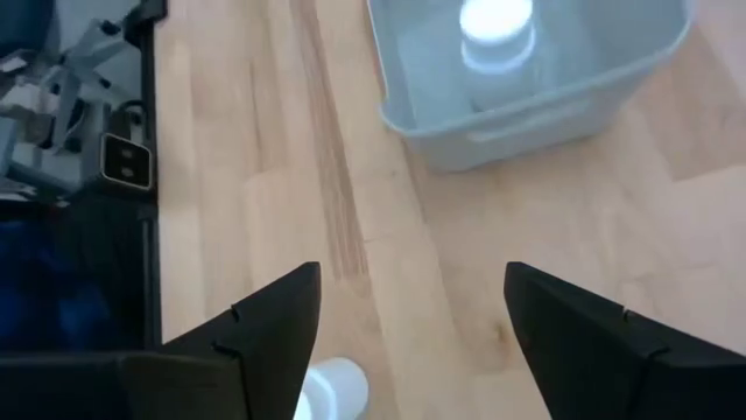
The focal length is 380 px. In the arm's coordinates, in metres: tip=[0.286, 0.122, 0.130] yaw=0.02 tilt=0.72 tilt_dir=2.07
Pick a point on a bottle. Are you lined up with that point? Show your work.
Bottle: at (498, 30)
Spot straight below the gripper: (474, 295)
Gap right in the image ≈ 0.029 m
Gap up in the image ≈ 0.123 m
Image right, in the arm's axes = (cos(yaw), sin(yaw)) = (cos(0.02), sin(0.02)) = (1.000, 0.020)
Image up, in the arm's axes = (-sin(yaw), cos(yaw)) = (-0.020, 1.000)
Move = gap right × image right + gap up × image up = 0.029 × (1.000, 0.020) + 0.123 × (-0.020, 1.000) = (0.027, 0.124) m
New position = tip + move = (0.286, 0.122) + (0.027, 0.124) = (0.313, 0.246) m
Length of the move = √(0.027² + 0.124²) = 0.127 m
Lined up (within 0.02 m)? 0.127 ≥ 0.02, so no
